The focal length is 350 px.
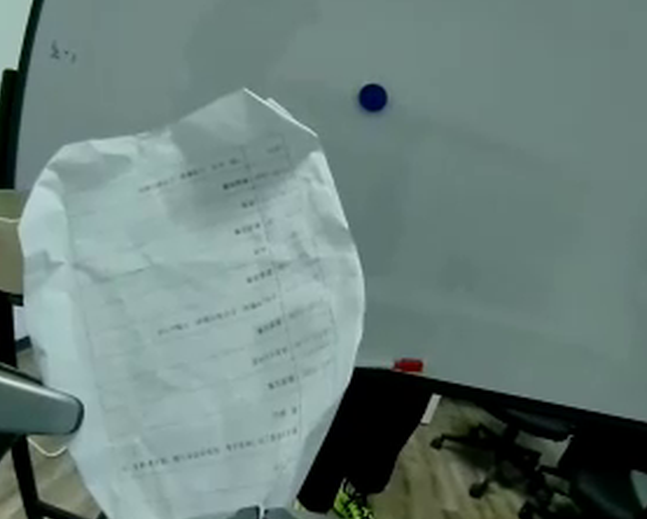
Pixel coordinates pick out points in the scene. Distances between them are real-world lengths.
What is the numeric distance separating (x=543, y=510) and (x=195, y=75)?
7.767 ft

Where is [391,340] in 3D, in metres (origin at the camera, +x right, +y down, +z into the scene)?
(0.084, 0.096, 0.426)

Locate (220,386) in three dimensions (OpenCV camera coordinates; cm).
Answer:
(-5.7, 7.1, 18.4)

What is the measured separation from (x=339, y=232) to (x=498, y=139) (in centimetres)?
30.5

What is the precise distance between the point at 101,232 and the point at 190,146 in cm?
8.1

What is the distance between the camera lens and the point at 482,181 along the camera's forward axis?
1.355 ft

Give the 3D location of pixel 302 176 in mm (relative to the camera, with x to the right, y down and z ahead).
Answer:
(-12, -51, 220)

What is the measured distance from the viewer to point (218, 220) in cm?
21.2

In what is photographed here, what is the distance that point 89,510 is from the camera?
949mm

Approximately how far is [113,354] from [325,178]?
0.169 m

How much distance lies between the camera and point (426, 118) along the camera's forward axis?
1.317 ft

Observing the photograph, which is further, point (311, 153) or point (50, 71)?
point (50, 71)

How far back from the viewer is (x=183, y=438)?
17.2 cm

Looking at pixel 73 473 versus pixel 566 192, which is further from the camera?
pixel 73 473

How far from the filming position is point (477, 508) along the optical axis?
1.554 metres

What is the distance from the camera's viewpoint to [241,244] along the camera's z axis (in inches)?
8.22

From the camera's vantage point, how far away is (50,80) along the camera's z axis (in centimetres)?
37.3

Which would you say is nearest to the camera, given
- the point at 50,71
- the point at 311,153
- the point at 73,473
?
the point at 311,153

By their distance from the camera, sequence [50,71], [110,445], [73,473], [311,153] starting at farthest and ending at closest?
[73,473], [50,71], [311,153], [110,445]

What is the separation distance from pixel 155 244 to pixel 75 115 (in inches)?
12.78

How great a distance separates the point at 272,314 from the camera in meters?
0.199

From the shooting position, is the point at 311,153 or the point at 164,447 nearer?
the point at 164,447

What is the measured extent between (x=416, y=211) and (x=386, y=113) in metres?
0.114
